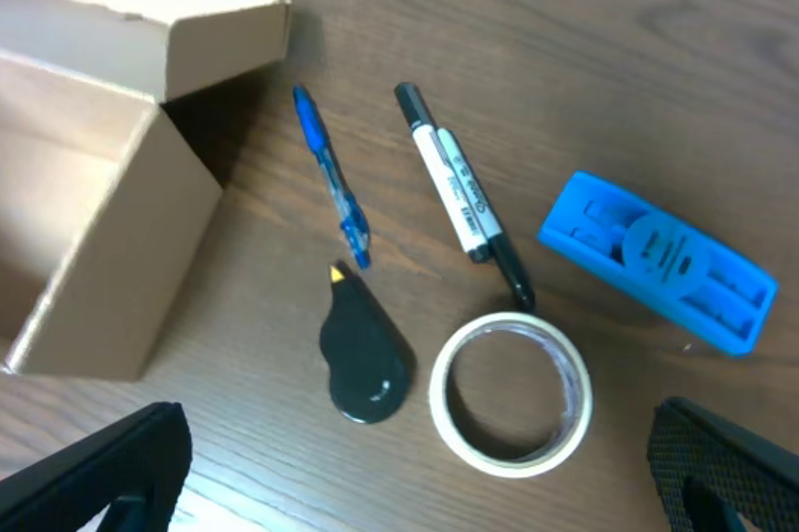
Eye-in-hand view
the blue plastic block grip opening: 2.2 in
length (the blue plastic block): 5.6 in
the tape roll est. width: 3.5 in
